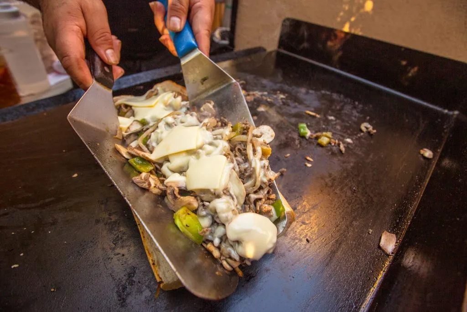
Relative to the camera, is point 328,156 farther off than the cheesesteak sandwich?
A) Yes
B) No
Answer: A
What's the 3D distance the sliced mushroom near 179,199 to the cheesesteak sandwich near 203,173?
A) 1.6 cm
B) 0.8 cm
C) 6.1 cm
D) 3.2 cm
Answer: D
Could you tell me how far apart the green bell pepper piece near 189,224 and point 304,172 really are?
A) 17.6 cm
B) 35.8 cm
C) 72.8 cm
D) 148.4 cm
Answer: A
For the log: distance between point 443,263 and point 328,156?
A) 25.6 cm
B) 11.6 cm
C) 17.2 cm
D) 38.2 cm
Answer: C
